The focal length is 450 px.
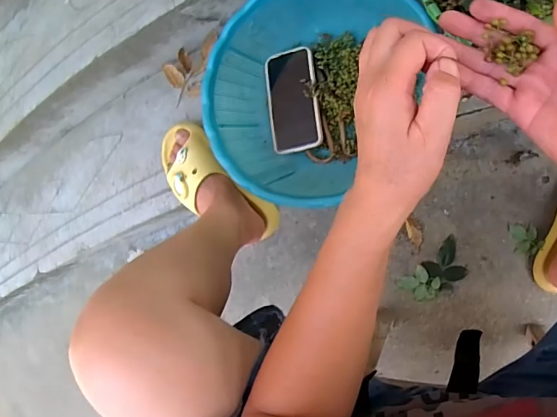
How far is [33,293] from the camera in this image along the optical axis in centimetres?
122.3

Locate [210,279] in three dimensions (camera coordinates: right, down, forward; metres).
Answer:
(-0.075, 0.074, 0.477)

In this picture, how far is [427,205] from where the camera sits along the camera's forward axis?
80.6 cm

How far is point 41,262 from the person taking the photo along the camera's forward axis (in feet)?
3.198

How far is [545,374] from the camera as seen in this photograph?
1.256 ft

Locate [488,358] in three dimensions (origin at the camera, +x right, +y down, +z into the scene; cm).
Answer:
(40.2, 28.6, 75.5)

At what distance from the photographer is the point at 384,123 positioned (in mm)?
252

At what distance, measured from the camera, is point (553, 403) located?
0.292 m

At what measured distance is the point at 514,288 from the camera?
0.738 meters

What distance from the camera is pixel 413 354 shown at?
810 millimetres

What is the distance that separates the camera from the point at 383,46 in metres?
0.260
